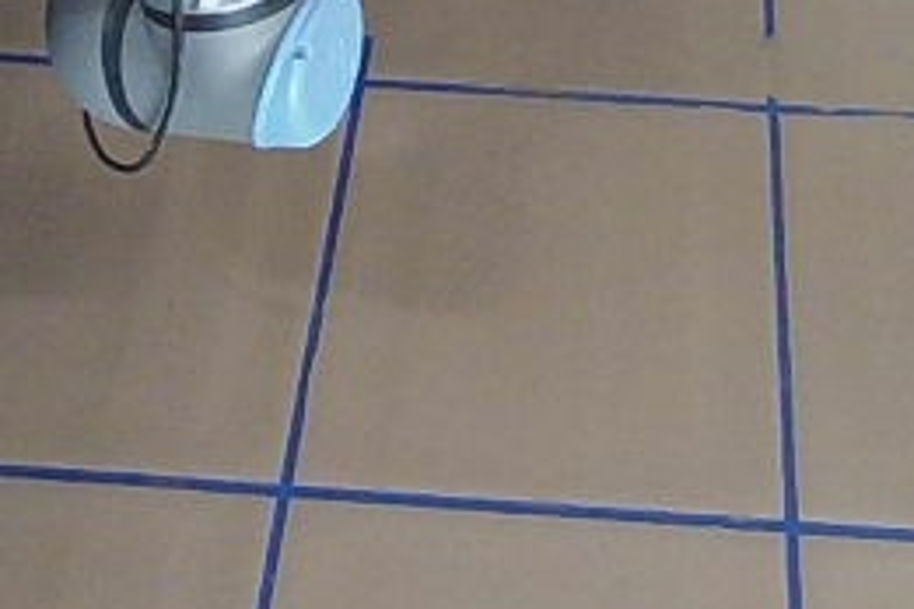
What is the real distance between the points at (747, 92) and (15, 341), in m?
0.701
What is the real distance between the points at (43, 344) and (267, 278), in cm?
19.4
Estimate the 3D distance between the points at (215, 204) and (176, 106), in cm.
33.1
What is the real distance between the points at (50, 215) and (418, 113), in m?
0.347
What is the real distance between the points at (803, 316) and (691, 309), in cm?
9.7
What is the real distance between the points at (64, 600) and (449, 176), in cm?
47.2
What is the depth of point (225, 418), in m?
1.056
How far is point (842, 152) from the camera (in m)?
1.211
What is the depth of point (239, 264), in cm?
113.9
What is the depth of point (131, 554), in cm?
99.3
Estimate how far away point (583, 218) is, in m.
1.166
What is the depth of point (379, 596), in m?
0.976
